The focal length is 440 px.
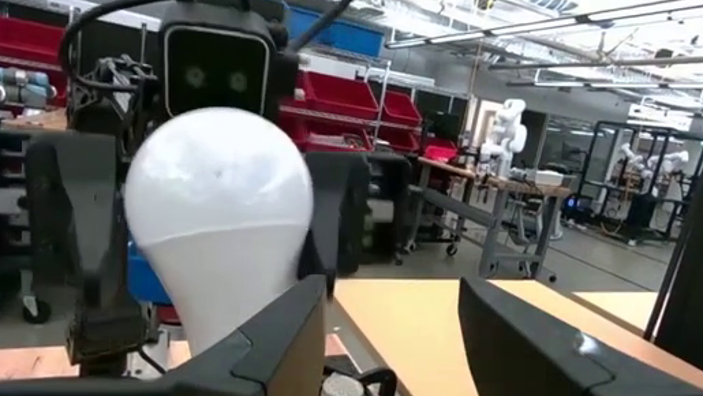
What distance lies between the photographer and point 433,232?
4.447m

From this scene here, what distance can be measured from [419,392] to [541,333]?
2.300 ft

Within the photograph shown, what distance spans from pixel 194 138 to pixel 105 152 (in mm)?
61

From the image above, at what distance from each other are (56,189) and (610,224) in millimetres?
7239

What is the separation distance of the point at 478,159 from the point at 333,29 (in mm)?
1442

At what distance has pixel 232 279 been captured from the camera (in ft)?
0.459

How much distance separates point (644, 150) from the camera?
601.5 centimetres

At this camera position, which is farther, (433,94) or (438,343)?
(433,94)

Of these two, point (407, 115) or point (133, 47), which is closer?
point (133, 47)

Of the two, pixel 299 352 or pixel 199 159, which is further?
pixel 199 159

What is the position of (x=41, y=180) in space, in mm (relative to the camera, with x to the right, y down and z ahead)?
(-123, -7, 175)

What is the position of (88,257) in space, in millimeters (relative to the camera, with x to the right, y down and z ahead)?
(-90, 20, 149)

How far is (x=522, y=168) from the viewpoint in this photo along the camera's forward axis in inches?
142.94

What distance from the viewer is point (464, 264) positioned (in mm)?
4202

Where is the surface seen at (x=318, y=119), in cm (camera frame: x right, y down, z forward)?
(-25.0, -59.1, 337.7)

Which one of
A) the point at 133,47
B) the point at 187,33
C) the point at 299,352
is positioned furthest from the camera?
the point at 133,47

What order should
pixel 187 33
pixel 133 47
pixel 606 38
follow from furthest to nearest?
pixel 606 38 → pixel 133 47 → pixel 187 33

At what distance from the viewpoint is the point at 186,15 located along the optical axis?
205mm

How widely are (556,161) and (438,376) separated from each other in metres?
6.070

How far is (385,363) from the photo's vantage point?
2.539 feet

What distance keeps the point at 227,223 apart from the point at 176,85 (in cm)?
10.4

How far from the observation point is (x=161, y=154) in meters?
0.139

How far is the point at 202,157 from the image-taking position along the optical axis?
0.139 m
